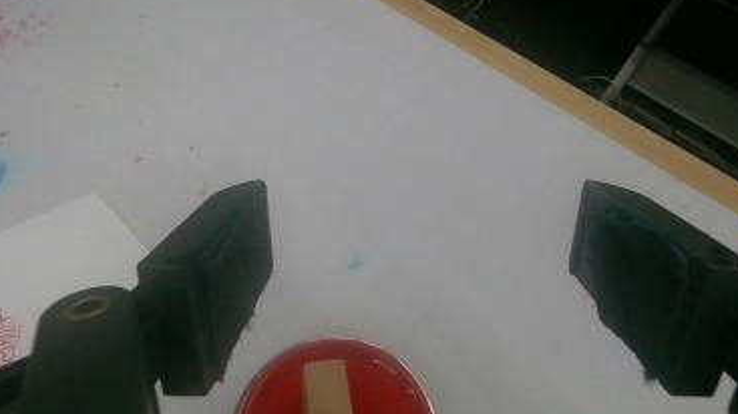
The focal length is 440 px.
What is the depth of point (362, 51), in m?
0.388
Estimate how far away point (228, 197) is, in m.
0.087
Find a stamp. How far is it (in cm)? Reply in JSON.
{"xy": [326, 398], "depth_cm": 14.9}
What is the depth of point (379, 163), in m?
0.292
